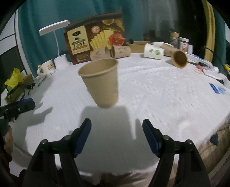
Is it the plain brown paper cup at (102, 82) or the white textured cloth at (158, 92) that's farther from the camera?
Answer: My answer is the white textured cloth.
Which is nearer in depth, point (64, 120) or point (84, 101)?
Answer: Point (64, 120) is nearer the lens.
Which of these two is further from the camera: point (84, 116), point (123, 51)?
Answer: I'd go with point (123, 51).
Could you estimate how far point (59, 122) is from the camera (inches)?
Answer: 6.6 inches, roughly.
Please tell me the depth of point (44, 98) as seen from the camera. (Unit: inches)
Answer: About 9.9 inches.
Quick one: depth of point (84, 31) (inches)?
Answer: Its depth is about 13.8 inches.
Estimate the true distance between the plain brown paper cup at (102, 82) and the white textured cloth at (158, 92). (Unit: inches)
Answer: About 5.4 inches.
